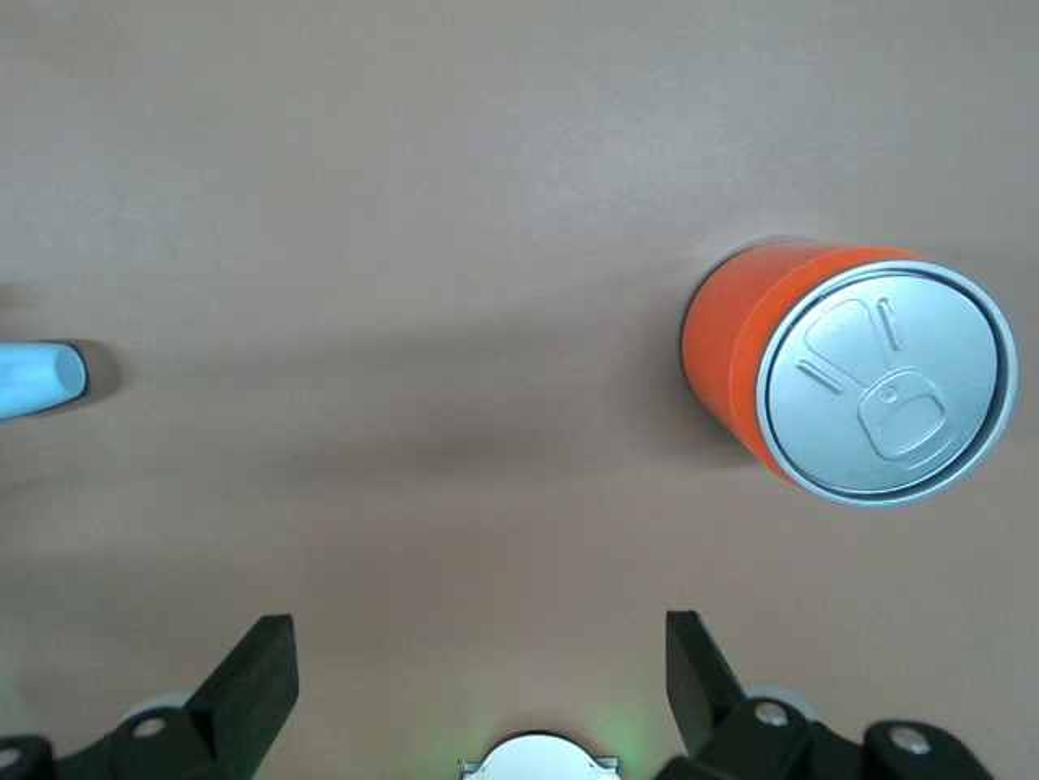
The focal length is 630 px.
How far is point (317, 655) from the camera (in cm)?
71.5
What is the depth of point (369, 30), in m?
0.55
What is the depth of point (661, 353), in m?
0.61
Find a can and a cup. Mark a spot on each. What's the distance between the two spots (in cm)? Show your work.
Can: pixel (853, 374), depth ≈ 40.1 cm
Cup: pixel (36, 379), depth ≈ 58.6 cm
Offset across the image ≈ 67.0 cm
Depth offset = 58.6 - 40.1 = 18.5 cm
Straight-line distance = √(offset across the image² + depth offset²) = √(67.0² + 18.5²) = 69.5 cm
